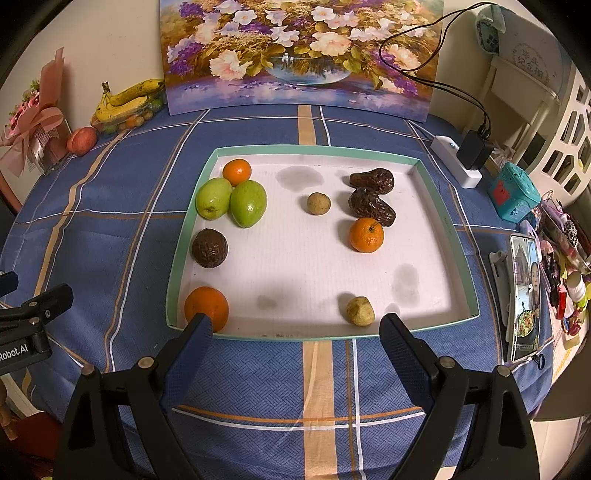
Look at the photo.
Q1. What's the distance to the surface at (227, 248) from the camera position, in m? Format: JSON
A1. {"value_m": 0.203}

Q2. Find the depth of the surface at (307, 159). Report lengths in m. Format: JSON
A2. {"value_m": 0.282}

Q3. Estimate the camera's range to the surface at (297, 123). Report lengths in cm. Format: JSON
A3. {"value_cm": 33.7}

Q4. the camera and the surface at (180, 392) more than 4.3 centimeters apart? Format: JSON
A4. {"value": true}

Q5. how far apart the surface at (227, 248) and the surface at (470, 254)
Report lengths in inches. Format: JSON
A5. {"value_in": 11.5}

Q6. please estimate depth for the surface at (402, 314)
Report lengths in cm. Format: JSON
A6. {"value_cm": 19.4}

